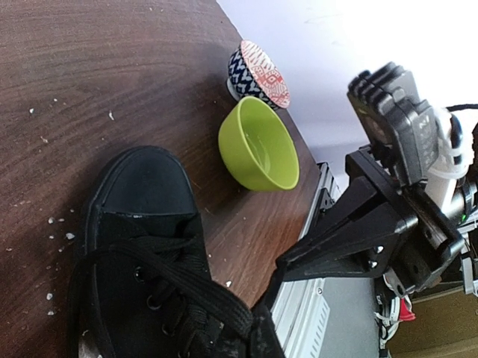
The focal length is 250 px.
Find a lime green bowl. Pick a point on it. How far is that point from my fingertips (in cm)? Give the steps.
Where the fingertips would meet: at (248, 316), depth ≈ 9.3 cm
Lime green bowl: at (258, 136), depth ≈ 31.5 cm
Forward = object depth − fingertip depth = 31.5 − 9.3 = 22.2 cm
Right of the fingertips ≈ 1.5 cm
Down from the fingertips ≈ -11.7 cm
Distance = √(forward² + right² + down²) = √(22.2² + 1.5² + (-11.7)²) = 25.1 cm
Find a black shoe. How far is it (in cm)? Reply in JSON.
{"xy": [145, 294], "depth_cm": 11.9}
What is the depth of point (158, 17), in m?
0.269
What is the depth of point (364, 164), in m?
0.153
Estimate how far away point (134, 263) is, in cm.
12.2
